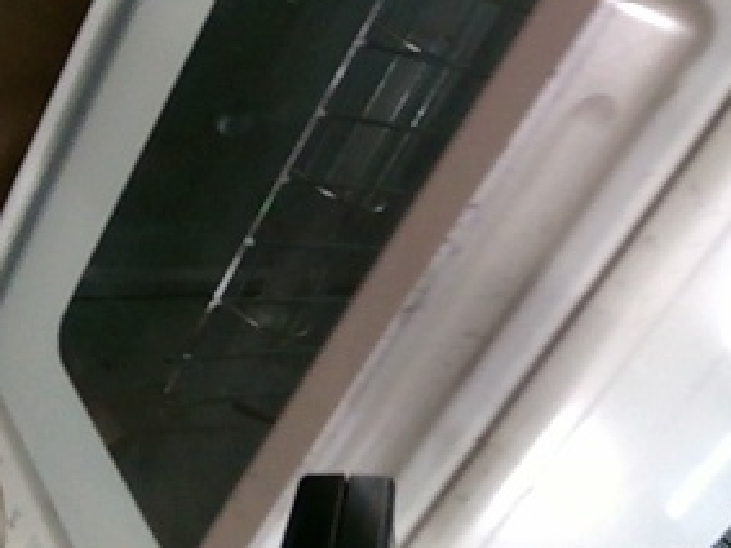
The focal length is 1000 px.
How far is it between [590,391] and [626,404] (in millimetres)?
18

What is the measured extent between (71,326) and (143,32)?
0.289 ft

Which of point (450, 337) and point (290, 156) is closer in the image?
point (450, 337)

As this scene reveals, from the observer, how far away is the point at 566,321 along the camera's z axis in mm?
171

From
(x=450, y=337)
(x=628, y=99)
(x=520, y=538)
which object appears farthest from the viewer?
(x=520, y=538)

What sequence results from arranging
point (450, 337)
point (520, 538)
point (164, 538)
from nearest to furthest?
point (450, 337) < point (520, 538) < point (164, 538)

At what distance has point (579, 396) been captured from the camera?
177mm

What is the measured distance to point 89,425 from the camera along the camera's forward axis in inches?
11.05

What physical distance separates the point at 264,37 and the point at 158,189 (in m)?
0.05

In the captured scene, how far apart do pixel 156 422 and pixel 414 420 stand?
0.12 meters

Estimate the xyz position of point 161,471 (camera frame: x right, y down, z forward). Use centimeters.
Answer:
(-5.4, 5.2, 27.4)

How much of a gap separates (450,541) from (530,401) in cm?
3.3

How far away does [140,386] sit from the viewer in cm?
29.6

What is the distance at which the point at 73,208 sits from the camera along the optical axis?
0.961 feet

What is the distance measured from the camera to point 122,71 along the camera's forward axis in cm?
27.7

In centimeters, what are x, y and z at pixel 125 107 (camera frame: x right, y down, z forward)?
(-6.6, -4.6, 27.6)

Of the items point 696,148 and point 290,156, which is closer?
point 696,148

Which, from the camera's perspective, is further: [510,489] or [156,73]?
[156,73]

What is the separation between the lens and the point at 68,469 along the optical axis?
287 mm

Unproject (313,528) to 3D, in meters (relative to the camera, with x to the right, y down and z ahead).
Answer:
(-0.006, 0.033, 0.133)

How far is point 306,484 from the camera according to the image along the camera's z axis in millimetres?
148

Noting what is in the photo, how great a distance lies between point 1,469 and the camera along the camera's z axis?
1.017 ft

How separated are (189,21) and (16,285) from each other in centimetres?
10.7
